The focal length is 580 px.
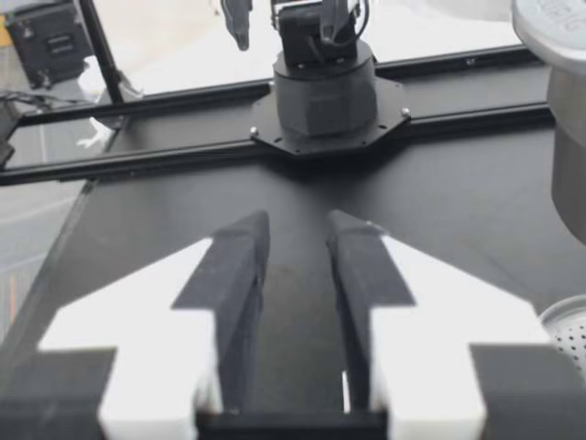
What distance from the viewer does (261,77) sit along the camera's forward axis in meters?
0.917

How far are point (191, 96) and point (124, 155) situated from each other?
0.183 metres

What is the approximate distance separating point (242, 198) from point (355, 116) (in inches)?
6.62

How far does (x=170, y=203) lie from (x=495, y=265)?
1.220 feet

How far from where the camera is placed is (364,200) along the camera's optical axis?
637mm

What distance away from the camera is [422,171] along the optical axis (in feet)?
2.182

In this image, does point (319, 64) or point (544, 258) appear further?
point (319, 64)

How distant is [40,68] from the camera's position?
3405mm

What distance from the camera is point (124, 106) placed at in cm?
91.0

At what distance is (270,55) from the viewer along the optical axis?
3.151 ft

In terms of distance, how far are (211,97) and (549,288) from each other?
1.934ft

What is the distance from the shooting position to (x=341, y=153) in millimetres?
692

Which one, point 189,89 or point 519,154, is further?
point 189,89

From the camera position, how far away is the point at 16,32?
10.782 feet

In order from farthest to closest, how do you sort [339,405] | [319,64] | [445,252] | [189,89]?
1. [189,89]
2. [319,64]
3. [445,252]
4. [339,405]

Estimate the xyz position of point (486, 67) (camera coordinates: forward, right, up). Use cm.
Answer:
(86.0, 28.9, 23.8)

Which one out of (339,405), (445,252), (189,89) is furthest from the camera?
(189,89)

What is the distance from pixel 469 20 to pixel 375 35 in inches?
6.38

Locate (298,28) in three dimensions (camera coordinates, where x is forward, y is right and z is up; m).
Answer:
(0.650, 0.009, 0.223)

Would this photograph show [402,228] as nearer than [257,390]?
No

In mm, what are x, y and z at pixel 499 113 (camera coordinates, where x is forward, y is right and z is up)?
(721, 258, 143)

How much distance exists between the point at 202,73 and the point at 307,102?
0.337 metres

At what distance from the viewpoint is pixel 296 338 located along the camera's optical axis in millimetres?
493
